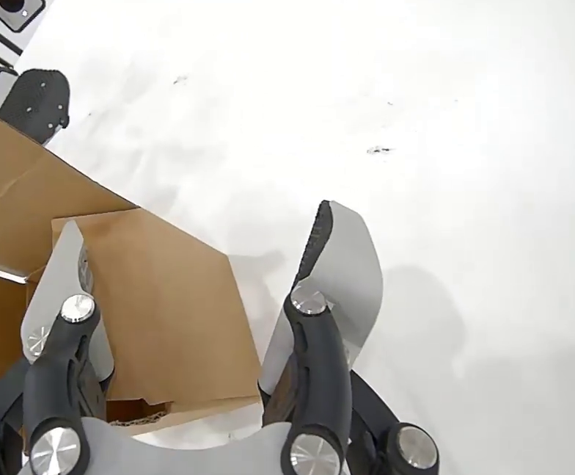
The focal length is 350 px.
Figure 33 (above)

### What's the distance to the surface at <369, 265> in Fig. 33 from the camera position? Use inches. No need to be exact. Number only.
4

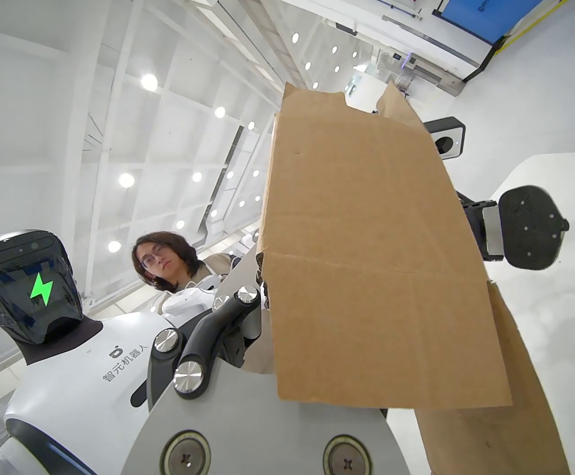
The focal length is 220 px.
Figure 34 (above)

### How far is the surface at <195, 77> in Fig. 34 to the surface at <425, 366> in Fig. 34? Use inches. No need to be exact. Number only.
166

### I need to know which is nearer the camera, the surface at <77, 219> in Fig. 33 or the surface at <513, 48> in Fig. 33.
surface at <77, 219> in Fig. 33

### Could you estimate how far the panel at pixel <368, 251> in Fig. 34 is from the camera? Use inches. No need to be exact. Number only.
3

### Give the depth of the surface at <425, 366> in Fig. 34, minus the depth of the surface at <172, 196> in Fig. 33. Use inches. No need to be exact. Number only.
-7

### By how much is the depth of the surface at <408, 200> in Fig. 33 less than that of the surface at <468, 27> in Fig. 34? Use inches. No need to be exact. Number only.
94

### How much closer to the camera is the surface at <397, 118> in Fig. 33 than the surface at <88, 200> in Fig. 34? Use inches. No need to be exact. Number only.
110

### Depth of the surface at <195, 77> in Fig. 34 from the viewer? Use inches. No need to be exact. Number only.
127

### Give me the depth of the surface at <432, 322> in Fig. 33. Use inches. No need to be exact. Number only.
6

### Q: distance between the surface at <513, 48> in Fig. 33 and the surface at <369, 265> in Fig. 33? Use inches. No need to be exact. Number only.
6

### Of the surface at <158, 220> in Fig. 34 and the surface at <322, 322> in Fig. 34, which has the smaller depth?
surface at <322, 322> in Fig. 34

